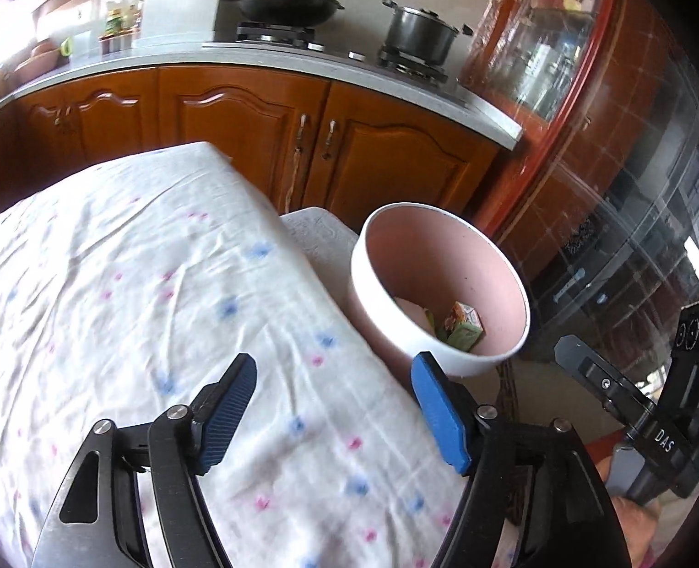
Operator: Find the cloth-covered table and give the pixel.
Robot: (139, 281)
Operator: How far away from the viewer does the small green carton sit? (in metres) No need to be exact.
Robot: That's 0.31 m.
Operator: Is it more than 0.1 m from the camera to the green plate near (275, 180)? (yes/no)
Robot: The camera can't see the green plate from here.
